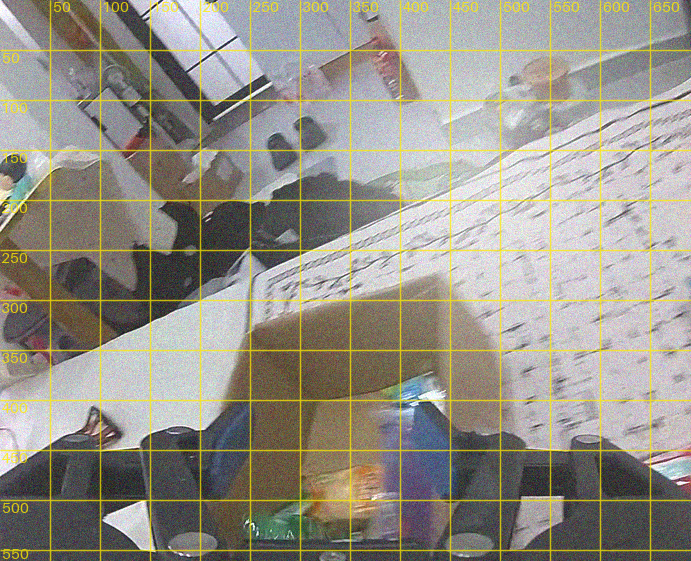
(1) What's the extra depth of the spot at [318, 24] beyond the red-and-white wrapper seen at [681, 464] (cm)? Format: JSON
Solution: {"answer_cm": 206.9}
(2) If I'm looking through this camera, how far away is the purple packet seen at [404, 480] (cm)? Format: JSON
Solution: {"answer_cm": 23.4}
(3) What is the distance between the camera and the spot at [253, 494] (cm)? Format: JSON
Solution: {"answer_cm": 29.1}
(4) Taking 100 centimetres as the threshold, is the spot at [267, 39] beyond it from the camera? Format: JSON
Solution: {"answer": true}
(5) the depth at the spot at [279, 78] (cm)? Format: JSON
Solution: {"answer_cm": 236.5}
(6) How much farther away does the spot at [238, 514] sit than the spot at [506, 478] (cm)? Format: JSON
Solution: {"answer_cm": 19.9}
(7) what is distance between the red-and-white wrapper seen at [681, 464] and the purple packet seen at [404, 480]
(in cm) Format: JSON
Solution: {"answer_cm": 16.0}
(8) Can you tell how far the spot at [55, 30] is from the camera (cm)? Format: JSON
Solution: {"answer_cm": 243.8}
